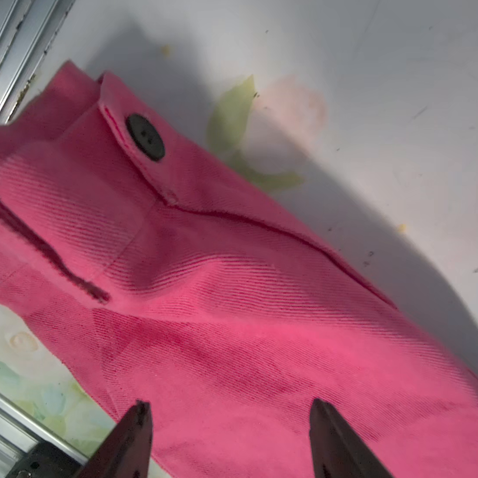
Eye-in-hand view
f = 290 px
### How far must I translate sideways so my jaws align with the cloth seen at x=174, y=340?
Something like 0.034 m left.

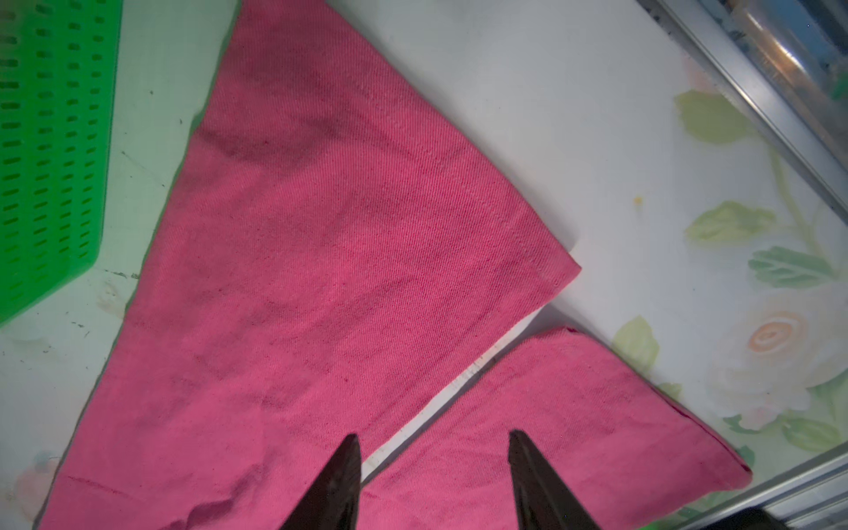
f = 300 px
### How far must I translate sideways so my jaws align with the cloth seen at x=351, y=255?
Something like 0.048 m left.

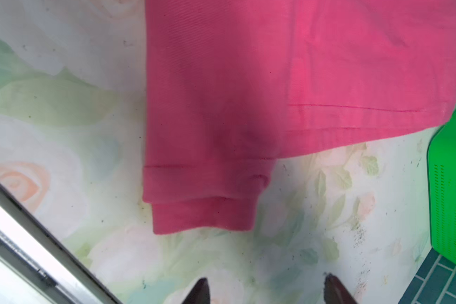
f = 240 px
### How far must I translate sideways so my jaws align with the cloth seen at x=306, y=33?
Something like 0.042 m right.

